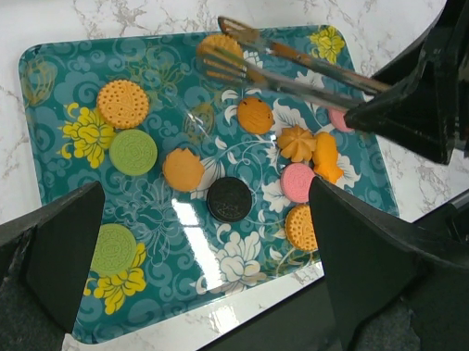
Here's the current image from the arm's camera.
[INFO] the orange flower cookie seen at [183, 169] side relative to gripper (left/right): left
[INFO] the orange flower cookie seen at [183, 169] approach depth from the gripper tips (centimetres): 12.0
